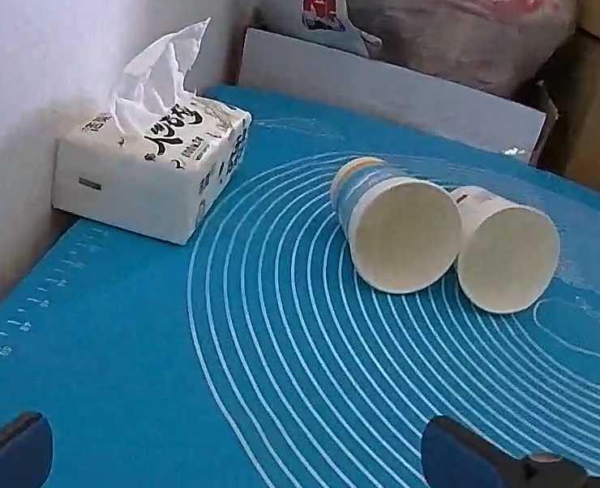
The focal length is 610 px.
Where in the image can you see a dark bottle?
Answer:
No dark bottle in this image.
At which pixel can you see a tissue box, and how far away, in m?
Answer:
(152, 173), 0.320 metres
